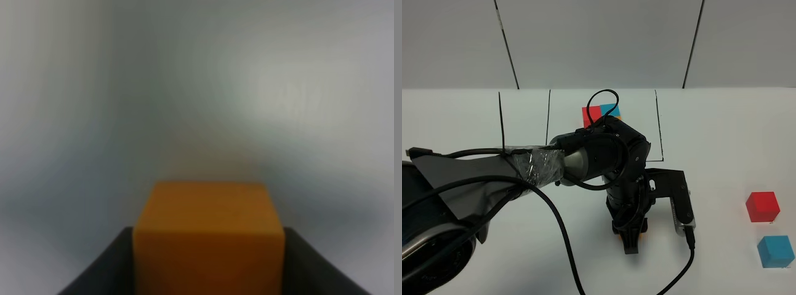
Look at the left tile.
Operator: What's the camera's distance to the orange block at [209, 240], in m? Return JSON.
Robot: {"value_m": 0.098}
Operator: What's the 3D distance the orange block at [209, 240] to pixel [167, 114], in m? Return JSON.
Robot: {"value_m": 0.051}
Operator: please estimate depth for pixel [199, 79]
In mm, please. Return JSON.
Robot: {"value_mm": 127}
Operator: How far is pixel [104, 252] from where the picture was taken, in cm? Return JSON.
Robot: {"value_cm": 10.1}
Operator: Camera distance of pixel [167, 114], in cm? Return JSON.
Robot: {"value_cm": 13.1}
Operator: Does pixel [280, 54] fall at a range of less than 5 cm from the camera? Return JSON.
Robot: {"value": false}
